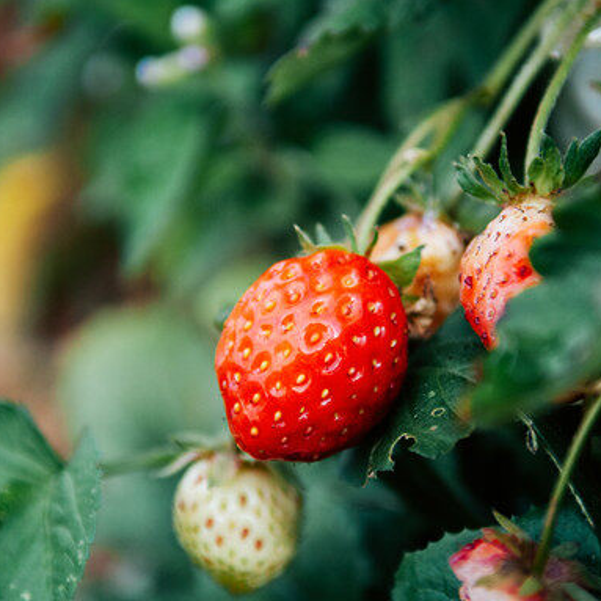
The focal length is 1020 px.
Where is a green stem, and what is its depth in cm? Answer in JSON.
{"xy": [582, 438], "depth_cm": 13.7}
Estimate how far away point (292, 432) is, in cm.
15.5
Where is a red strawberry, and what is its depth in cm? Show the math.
Pixel: (311, 356)
Endpoints: (254, 455), (366, 259)
Span in the image = √((366 - 254)² + (455 - 259)²) = 226 px
Actual span ≈ 3.4 cm
Distance = focal length · actual span / span in the image = 1020 · 3.4 / 226 = 15.3 cm
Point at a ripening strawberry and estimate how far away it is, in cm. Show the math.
Pixel: (513, 225)
Endpoints: (471, 327), (553, 142)
Span in the image = √((553 - 471)² + (327 - 142)²) = 202 px
Actual span ≈ 3.0 cm
Distance = focal length · actual span / span in the image = 1020 · 3.0 / 202 = 15.1 cm
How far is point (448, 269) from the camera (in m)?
0.172
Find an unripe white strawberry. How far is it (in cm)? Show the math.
Pixel: (237, 520)
Endpoints: (198, 460), (273, 576)
Span in the image = √((273 - 198)² + (576 - 460)²) = 138 px
Actual span ≈ 2.4 cm
Distance = focal length · actual span / span in the image = 1020 · 2.4 / 138 = 17.7 cm
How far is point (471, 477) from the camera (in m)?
0.210
